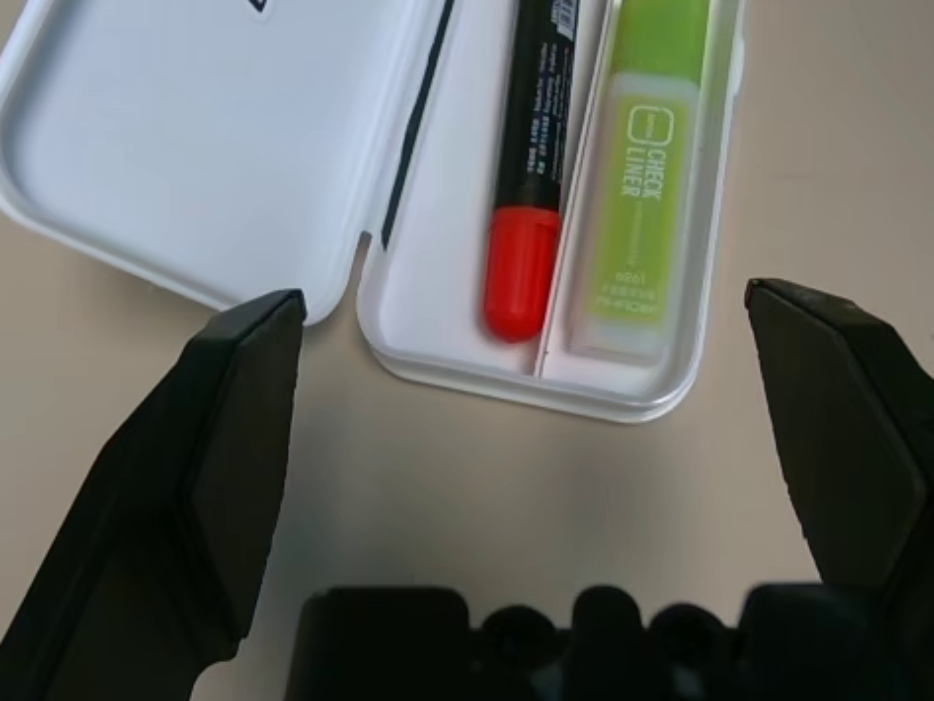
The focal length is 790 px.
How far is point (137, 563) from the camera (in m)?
0.074
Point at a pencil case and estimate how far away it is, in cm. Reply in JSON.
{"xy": [232, 26], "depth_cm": 18.4}
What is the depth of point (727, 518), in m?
0.183
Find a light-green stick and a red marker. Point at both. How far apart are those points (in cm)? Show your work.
Light-green stick: at (646, 160), depth ≈ 20.6 cm
Red marker: at (532, 133), depth ≈ 20.8 cm
Gap across the image ≈ 3.1 cm
Depth gap = 20.8 - 20.6 = 0.2 cm
Distance = sqrt(gap across the image^2 + depth gap^2) = sqrt(3.1^2 + 0.2^2) = 3.1 cm
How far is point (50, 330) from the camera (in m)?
0.210
